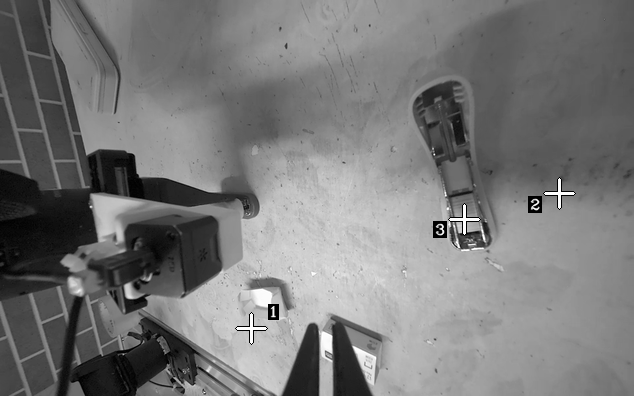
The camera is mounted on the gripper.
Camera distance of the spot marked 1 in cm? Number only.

30.3

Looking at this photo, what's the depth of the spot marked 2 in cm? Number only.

12.6

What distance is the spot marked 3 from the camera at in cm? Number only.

14.1

